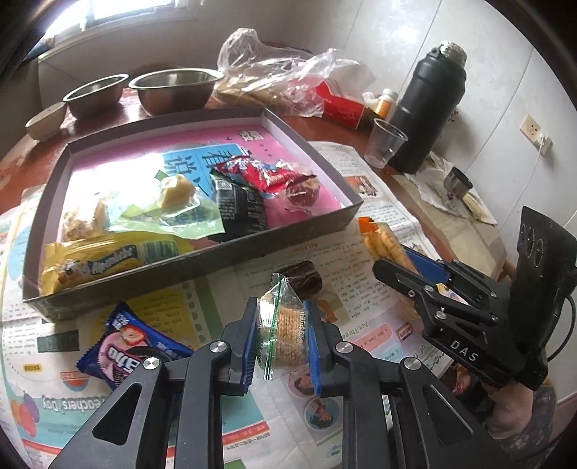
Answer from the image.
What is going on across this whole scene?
A gripper in the foreground is at a clear-wrapped item, while another black gripper on the right holds an orange and golden packet. Between them and the back of the table is an open box with several wrapped items inside. Metal bowls, a crumpled clear plastic bag and a tall black bottle stand further back.
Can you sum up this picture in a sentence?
Black robot grippers work at a table with a colourful printed covering, where an open box holds several wrapped items.
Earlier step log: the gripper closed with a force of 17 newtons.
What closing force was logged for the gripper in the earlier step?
17 newtons
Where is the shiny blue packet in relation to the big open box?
The blue packet is lying on the printed table covering, next to the box on its near side.
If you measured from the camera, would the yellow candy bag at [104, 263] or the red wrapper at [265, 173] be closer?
the yellow candy bag
